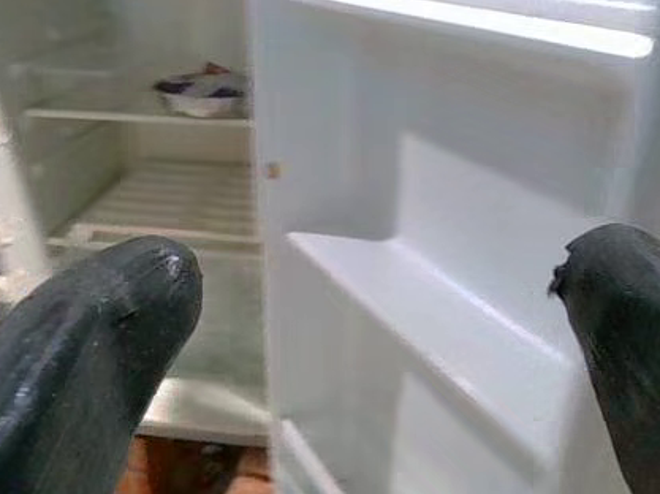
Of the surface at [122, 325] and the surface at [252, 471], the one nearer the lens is the surface at [122, 325].
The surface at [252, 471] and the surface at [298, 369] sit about thirty centimetres from each other.
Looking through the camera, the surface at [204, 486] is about one hundred four centimetres away.
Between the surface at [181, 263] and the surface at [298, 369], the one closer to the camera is the surface at [181, 263].
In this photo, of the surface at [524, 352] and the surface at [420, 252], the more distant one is the surface at [420, 252].
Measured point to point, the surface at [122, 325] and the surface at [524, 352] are thirty-four centimetres apart.
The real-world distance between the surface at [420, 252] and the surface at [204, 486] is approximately seventy-three centimetres.
